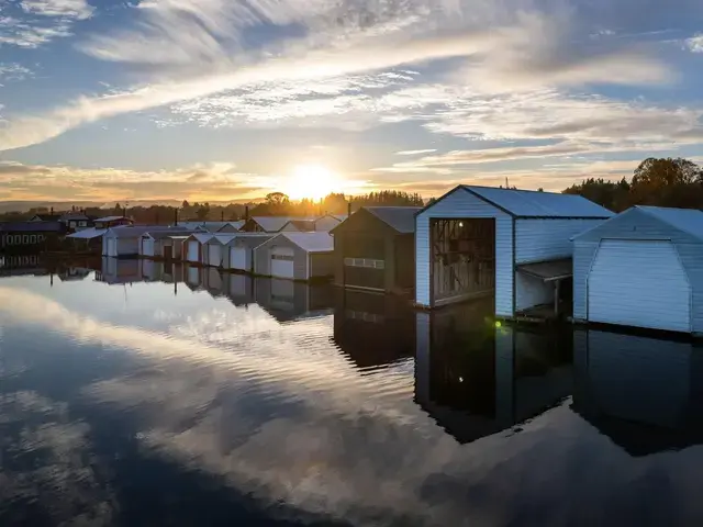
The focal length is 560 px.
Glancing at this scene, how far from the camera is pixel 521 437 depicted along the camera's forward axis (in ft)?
33.1

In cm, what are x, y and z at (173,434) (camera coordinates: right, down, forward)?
(-330, 316, 1032)

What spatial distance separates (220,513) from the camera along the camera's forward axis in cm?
751

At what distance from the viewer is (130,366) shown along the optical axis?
1512cm

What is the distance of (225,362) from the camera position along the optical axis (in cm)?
1544

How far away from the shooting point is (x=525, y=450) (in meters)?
9.45

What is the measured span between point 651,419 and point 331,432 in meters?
6.16

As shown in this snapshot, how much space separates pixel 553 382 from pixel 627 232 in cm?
784

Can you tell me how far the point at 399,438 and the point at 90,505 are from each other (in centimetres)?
503

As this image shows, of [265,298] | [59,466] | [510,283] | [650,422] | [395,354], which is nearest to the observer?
[59,466]

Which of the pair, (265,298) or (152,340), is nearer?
(152,340)

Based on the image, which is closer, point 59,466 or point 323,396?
point 59,466

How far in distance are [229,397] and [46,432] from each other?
11.7ft

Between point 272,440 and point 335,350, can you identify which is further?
point 335,350

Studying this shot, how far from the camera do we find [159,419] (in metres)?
11.0

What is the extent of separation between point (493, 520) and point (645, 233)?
46.1 feet

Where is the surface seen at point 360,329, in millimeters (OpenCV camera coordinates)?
(335, 2384, 20016)

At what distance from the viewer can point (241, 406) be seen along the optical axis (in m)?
11.8

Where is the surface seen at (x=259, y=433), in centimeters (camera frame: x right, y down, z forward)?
(-170, 314, 1034)

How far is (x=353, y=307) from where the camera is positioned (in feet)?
81.7

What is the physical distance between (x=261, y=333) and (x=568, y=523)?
13.6 metres

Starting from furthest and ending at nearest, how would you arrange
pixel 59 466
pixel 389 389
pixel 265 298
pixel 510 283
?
pixel 265 298 > pixel 510 283 > pixel 389 389 > pixel 59 466

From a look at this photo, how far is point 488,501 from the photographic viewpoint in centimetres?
774
